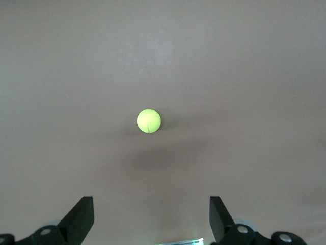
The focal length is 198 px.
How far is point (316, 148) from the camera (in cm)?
61.5
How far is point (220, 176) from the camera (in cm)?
62.6
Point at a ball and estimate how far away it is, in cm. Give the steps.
Location: (149, 121)
Endpoints: (136, 120), (161, 120)
Size in the image = 161 - 136 = 25 px
Real size: about 6.7 cm
Depth = focal length * real size / size in the image = 198 * 6.7 / 25 = 53.1 cm
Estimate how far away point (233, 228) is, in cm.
10.7
